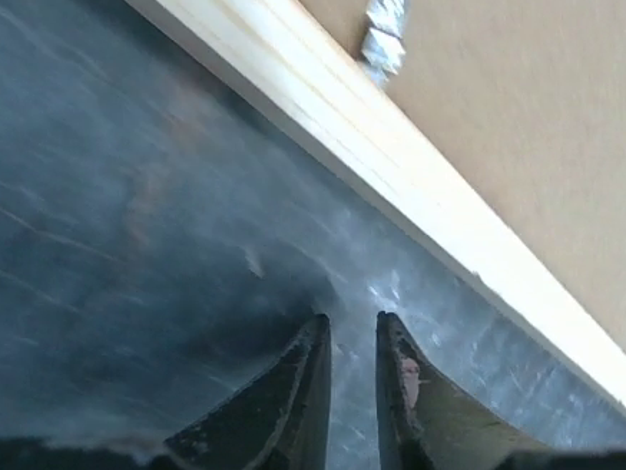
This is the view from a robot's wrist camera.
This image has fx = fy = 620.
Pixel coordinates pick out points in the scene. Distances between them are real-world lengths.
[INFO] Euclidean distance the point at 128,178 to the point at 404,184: 55mm.
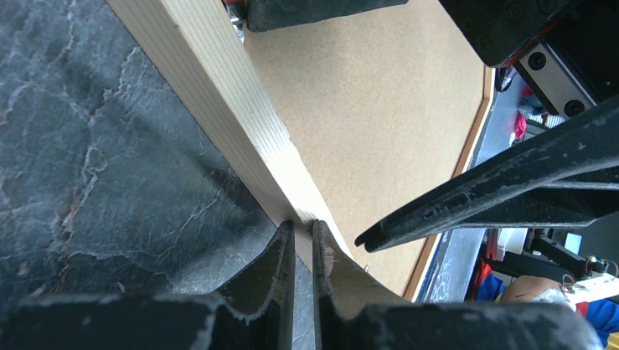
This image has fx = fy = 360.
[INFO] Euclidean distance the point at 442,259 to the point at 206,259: 439mm.
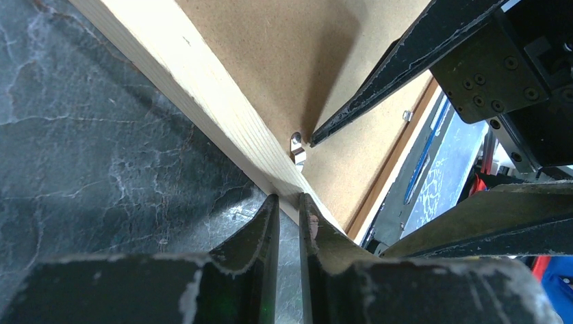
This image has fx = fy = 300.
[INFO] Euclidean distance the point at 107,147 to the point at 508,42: 149mm.
